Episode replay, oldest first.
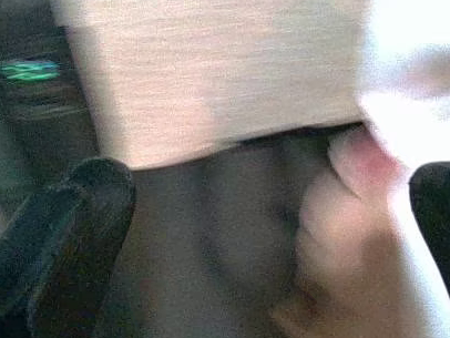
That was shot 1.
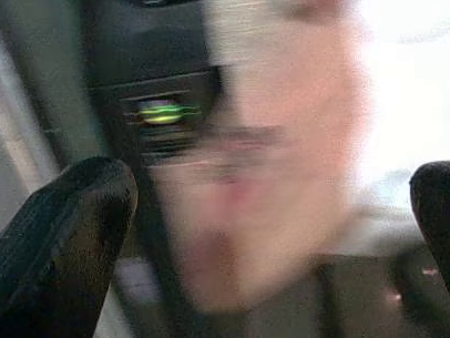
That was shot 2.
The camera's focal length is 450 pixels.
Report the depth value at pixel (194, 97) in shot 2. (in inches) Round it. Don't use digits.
twelve inches

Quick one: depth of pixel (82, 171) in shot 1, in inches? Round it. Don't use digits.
four inches

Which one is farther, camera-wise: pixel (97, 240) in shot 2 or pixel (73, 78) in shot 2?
pixel (73, 78) in shot 2

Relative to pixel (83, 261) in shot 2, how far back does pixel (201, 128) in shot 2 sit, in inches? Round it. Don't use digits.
nine inches

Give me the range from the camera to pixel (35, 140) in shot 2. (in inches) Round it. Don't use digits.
thirteen inches

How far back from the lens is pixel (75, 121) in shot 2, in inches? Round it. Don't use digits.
thirteen inches

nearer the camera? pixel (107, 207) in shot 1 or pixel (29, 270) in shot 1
pixel (29, 270) in shot 1

